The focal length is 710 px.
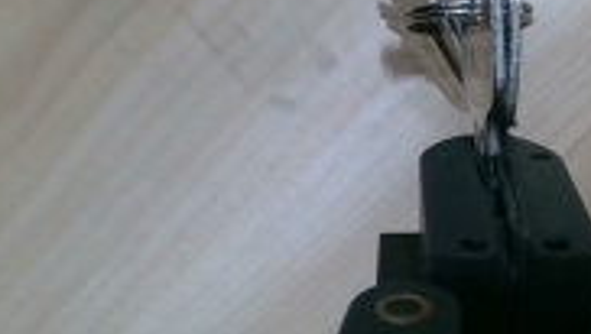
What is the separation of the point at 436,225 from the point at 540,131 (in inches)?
4.11

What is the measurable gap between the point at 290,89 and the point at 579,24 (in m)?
0.08

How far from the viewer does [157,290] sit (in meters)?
0.20

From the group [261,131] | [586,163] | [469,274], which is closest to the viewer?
[469,274]

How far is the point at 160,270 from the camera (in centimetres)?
19.9

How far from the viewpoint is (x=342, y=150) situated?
0.19 m

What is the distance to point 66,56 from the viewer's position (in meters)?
0.21

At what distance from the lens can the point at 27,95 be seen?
0.21 meters

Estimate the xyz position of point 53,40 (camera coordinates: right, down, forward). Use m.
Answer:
(-0.066, -0.035, 0.208)

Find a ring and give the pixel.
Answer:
(472, 37)

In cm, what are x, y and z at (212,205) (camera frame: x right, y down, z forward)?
(-2.1, 1.0, 19.6)

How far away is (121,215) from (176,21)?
5.5 centimetres

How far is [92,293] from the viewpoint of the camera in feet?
0.67

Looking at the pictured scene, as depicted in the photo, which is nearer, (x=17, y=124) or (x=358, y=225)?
(x=358, y=225)

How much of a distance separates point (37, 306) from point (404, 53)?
0.12m

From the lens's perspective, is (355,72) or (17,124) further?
(17,124)

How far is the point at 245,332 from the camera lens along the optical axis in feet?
0.63

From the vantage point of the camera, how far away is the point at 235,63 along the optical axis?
0.20 meters
